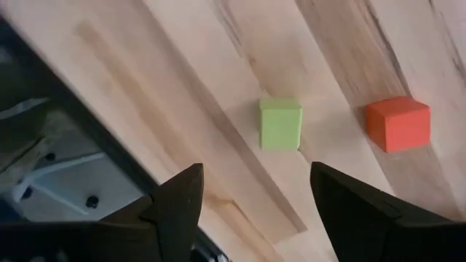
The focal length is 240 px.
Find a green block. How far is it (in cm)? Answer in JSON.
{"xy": [280, 109], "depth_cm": 16.1}
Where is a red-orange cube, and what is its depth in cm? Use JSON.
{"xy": [398, 116], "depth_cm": 15.9}
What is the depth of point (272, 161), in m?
0.211
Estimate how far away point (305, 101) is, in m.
0.188
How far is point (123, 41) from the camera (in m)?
0.178
